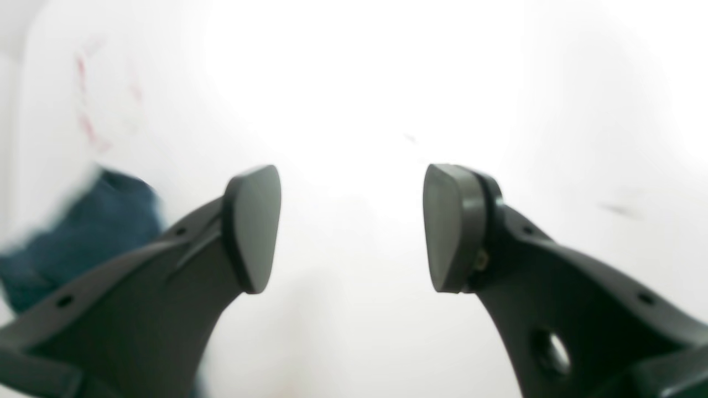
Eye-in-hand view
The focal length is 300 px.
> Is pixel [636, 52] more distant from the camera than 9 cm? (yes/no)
Yes.
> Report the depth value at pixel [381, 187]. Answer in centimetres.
Close to 20 cm.
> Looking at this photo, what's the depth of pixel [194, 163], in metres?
That's 0.26 m.
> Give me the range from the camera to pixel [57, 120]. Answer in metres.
That's 0.36 m.
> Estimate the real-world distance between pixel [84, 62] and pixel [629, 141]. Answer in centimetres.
Straight line: 54 cm.
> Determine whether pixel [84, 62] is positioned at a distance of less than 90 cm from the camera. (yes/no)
Yes.
